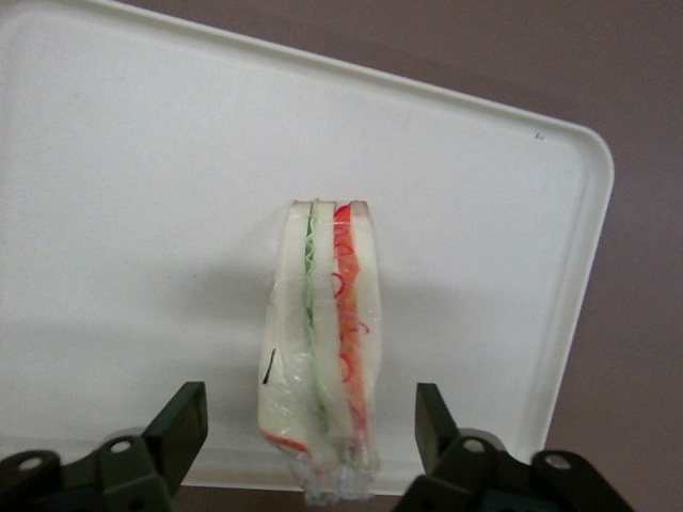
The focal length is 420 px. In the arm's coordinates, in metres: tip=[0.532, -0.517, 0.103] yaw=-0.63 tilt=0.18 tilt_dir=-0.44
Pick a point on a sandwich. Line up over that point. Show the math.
Sandwich: pixel (323, 364)
Where the gripper would land: (305, 360)
Gap right in the picture: about 0.009 m
Gap up in the picture: about -0.002 m
Picture right, in the arm's axes = (cos(yaw), sin(yaw)) = (cos(-0.63), sin(-0.63)) = (0.808, -0.589)
Picture up, in the arm's axes = (-sin(yaw), cos(yaw)) = (0.589, 0.808)
Move = gap right * picture right + gap up * picture up = 0.009 * (0.808, -0.589) + (-0.002) * (0.589, 0.808) = (0.006, -0.007) m
New position = tip + move = (0.532, -0.517) + (0.006, -0.007) = (0.538, -0.524) m
Length of the move = sqrt(0.006^2 + (-0.007)^2) = 0.009 m
Lined up before the move (within 0.02 m)? 0.009 < 0.02, so yes
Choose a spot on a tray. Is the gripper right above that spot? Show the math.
Tray: pixel (128, 213)
Where the gripper would land: (305, 360)
Gap right in the picture: about -0.093 m
Gap up in the picture: about 0.070 m
Picture right, in the arm's axes = (cos(yaw), sin(yaw)) = (cos(-0.63), sin(-0.63)) = (0.808, -0.589)
Picture up, in the arm's axes = (-sin(yaw), cos(yaw)) = (0.589, 0.808)
Move = gap right * picture right + gap up * picture up = -0.093 * (0.808, -0.589) + 0.070 * (0.589, 0.808) = (-0.034, 0.111) m
New position = tip + move = (0.532, -0.517) + (-0.034, 0.111) = (0.498, -0.406) m
Length of the move = sqrt((-0.034)^2 + 0.111^2) = 0.116 m
Lined up (within 0.02 m)? 0.116 >= 0.02, so no
